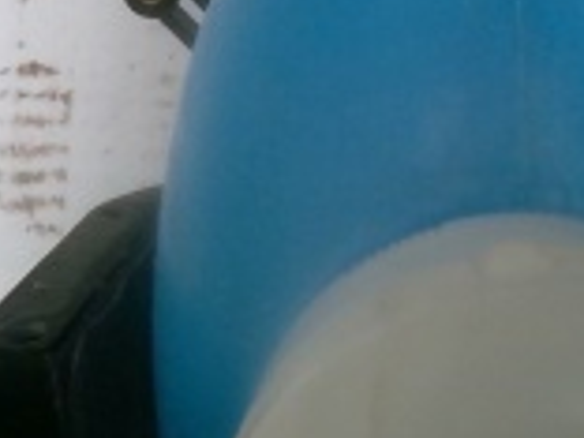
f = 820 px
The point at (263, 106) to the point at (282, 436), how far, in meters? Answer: 0.032 meters.
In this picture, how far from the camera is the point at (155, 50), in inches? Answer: 13.6 inches.
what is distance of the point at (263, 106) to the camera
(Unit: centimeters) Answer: 7.6 centimeters.
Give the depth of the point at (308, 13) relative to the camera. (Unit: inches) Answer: 3.0 inches.
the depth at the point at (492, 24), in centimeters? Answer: 7.1 centimeters.
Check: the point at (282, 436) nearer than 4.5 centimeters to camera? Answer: No.
